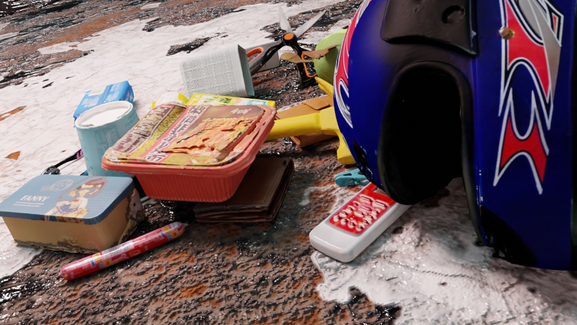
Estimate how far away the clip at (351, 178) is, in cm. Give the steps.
Edge pixels: (334, 179), (366, 177)
Real size parallel to the image plane ≈ 3.9 cm
Apparent size = sqrt((366 - 334)^2 + (179 - 177)^2) = 32 px
Focal length ≈ 500 px
Distance = focal length * real size / apparent size = 500 * 3.9 / 32 = 60.9 cm
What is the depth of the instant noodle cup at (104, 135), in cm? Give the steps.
Edge pixels: (80, 114), (141, 193)
Real size parallel to the image plane ≈ 13.7 cm
Apparent size = sqrt((141 - 80)^2 + (193 - 114)^2) = 100 px
Distance = focal length * real size / apparent size = 500 * 13.7 / 100 = 68.5 cm
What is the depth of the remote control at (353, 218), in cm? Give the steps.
Edge pixels: (323, 253), (387, 195)
Real size parallel to the image plane ≈ 9.3 cm
Apparent size = sqrt((387 - 323)^2 + (253 - 195)^2) = 86 px
Distance = focal length * real size / apparent size = 500 * 9.3 / 86 = 54.1 cm
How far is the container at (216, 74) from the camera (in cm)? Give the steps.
Edge pixels: (180, 70), (250, 70)
Real size parallel to the image plane ≈ 12.5 cm
Apparent size = 250 - 180 = 70 px
Distance = focal length * real size / apparent size = 500 * 12.5 / 70 = 89.3 cm
